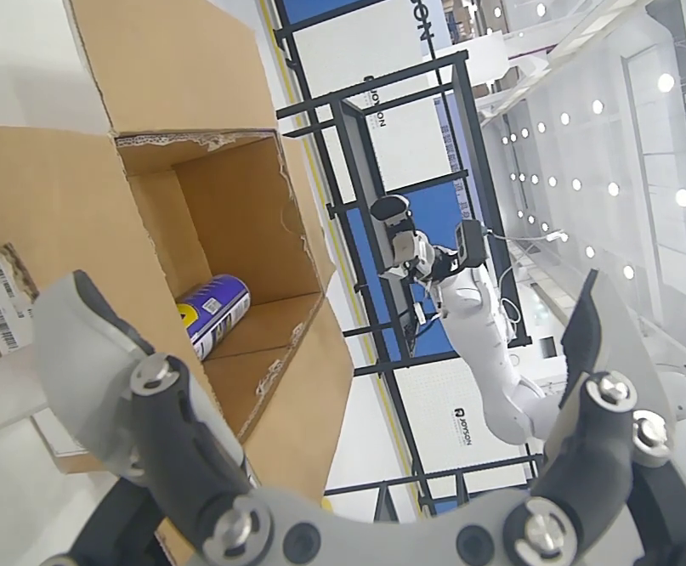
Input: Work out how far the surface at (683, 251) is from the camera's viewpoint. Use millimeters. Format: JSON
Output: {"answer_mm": 4228}
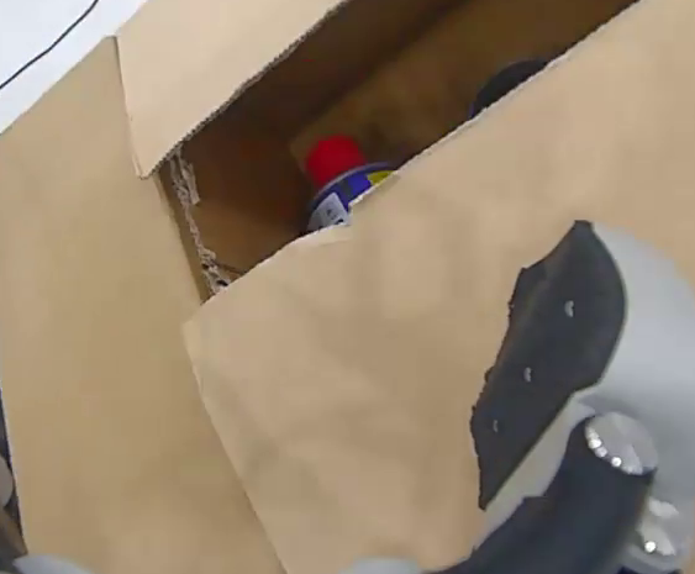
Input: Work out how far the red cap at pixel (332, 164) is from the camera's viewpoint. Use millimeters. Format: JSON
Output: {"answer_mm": 346}
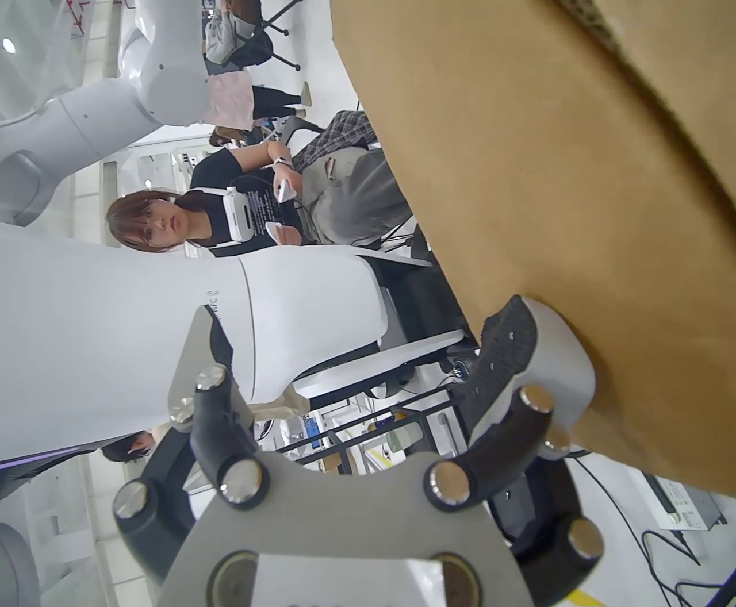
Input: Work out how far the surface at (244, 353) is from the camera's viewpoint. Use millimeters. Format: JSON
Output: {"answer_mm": 314}
